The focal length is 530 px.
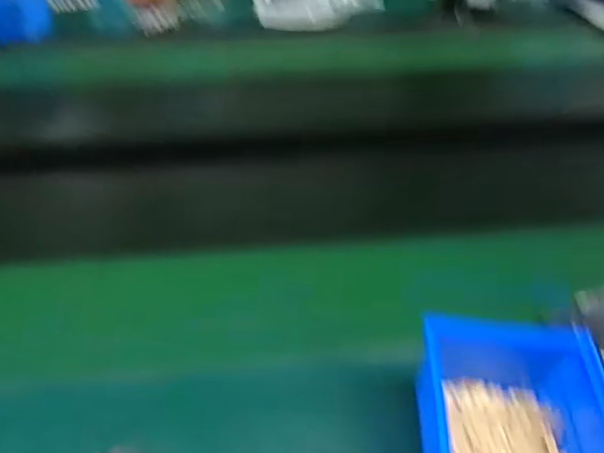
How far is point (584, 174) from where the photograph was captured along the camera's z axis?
32.38 inches

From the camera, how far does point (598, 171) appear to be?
82.6 centimetres

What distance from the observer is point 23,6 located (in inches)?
32.39

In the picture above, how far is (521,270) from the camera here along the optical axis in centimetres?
61.2

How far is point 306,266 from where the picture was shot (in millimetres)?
723

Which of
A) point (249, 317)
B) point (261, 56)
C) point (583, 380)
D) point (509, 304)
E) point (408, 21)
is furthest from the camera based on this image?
point (408, 21)

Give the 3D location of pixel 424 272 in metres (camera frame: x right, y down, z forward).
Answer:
(0.147, 0.059, 0.676)

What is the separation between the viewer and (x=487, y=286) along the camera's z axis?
2.054ft

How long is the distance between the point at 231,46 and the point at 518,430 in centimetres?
74.2

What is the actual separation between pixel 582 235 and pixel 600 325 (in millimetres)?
226

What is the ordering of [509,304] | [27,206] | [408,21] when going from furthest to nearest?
[408,21]
[27,206]
[509,304]

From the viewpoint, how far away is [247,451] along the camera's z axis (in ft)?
1.175

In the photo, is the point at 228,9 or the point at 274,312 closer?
the point at 274,312

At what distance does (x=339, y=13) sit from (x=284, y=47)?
13.0 centimetres

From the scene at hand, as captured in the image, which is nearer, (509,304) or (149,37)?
(509,304)

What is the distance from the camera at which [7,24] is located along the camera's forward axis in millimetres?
812

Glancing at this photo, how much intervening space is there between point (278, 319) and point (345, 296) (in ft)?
0.303

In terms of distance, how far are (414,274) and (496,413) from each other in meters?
0.296

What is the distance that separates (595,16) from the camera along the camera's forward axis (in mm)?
998

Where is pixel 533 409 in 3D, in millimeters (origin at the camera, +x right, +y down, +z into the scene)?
(163, 133, 394)

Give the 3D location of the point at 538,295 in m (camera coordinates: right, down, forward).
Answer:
(0.241, 0.074, 0.582)

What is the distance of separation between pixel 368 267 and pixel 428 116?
20.2 centimetres

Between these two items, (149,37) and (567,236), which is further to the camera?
(149,37)
